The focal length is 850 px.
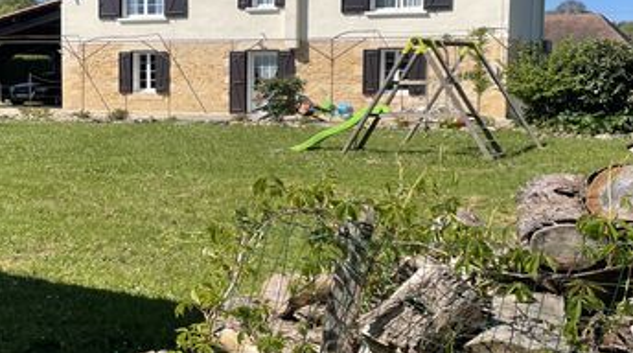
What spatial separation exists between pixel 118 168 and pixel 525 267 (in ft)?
31.6

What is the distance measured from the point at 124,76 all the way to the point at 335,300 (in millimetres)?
21805

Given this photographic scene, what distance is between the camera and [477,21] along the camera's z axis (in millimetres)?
21579

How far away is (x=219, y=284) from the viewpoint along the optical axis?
10.00ft

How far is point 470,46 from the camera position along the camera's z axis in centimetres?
1393

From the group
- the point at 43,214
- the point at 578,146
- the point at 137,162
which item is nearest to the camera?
the point at 43,214

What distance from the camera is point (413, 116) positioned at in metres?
16.1

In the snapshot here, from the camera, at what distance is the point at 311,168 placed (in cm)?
1222

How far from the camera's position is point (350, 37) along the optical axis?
22433 millimetres

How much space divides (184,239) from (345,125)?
28.2ft

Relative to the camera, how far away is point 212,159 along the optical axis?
12901 mm

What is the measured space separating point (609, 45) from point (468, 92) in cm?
347

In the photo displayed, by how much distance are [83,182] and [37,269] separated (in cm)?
430

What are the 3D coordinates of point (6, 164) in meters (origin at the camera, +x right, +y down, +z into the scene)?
(-4.45, -0.15, 11.72)

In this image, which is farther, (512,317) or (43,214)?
(43,214)

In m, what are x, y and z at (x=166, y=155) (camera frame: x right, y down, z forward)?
(-2.38, -0.33, 13.33)

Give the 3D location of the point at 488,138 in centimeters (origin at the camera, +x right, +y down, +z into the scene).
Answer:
(267, -62, 1407)

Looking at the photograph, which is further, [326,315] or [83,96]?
[83,96]

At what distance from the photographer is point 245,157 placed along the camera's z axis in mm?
13288

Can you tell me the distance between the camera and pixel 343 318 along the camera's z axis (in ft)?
9.42

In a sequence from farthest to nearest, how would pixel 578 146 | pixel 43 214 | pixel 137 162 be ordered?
pixel 578 146 > pixel 137 162 > pixel 43 214

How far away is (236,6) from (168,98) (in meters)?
3.24
